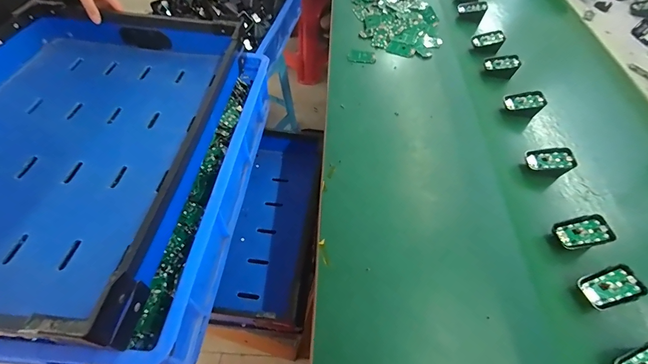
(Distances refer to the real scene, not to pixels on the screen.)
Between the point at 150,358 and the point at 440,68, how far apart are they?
2.452ft

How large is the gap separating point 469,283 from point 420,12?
66.9 cm

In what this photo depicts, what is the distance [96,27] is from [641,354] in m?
1.062

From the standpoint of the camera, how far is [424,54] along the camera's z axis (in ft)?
2.376

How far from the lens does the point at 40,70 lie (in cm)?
65.0

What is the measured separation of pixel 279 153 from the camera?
84.3 cm

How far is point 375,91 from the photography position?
653mm

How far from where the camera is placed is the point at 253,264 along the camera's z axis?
25.97 inches

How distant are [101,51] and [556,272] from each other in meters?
0.965

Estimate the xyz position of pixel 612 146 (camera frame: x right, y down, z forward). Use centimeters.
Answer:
(103.5, -12.8, 111.5)

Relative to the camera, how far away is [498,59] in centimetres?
70.5

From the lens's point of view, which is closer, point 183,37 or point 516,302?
point 516,302

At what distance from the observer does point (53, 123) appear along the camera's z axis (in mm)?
566

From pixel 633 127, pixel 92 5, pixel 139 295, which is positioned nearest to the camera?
pixel 139 295

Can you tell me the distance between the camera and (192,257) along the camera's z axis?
43.2 centimetres

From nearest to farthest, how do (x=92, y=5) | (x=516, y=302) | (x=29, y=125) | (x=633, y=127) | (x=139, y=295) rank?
(x=139, y=295) < (x=516, y=302) < (x=29, y=125) < (x=92, y=5) < (x=633, y=127)

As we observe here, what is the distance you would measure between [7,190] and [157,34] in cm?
42.7

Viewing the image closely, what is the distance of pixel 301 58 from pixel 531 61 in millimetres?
1195

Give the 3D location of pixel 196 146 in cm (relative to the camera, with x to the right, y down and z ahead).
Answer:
(-19.6, -5.4, 47.8)

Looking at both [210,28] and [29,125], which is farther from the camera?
[210,28]

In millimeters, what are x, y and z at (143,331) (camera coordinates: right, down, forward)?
(-265, 220, 457)

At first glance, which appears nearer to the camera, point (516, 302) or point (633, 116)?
point (516, 302)

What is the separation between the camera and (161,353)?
36.1 centimetres
